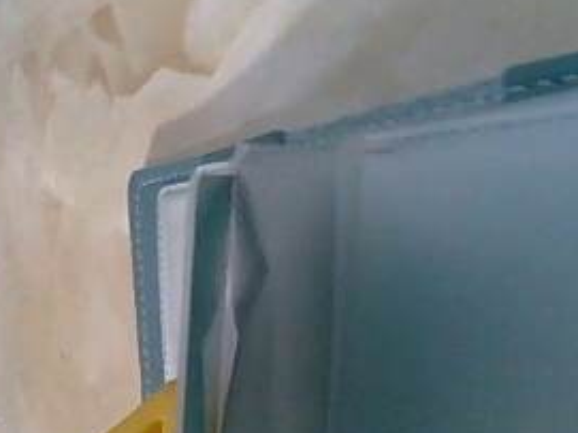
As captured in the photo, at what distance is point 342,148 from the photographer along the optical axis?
118mm

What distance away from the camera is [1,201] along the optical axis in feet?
0.750

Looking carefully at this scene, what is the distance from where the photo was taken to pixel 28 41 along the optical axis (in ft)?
0.697

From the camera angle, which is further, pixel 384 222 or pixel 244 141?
pixel 244 141

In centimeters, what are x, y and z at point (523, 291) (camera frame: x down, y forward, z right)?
(0.8, 9.6, 2.6)

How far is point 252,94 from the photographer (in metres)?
0.151

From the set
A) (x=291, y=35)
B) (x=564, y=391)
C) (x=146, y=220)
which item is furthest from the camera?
(x=146, y=220)

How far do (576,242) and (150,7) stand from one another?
0.110 m

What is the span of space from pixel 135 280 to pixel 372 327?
0.079 metres

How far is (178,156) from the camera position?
167 mm

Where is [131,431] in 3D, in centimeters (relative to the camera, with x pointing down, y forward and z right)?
(3.5, 13.3, -2.6)

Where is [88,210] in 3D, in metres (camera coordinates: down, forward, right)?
(-0.002, 0.194, -0.047)

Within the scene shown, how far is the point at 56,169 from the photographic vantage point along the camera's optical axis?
205mm

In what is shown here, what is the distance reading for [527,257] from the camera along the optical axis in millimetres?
96

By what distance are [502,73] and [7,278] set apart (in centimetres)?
15.8

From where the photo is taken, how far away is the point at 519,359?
0.316ft

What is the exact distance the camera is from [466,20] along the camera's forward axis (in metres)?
0.120

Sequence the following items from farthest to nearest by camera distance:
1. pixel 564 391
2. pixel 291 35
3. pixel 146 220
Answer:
pixel 146 220 → pixel 291 35 → pixel 564 391

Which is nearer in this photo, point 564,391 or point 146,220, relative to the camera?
point 564,391

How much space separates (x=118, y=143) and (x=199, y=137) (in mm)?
29

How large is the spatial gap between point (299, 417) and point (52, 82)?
0.121 metres

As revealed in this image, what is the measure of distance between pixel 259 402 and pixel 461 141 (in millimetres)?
43
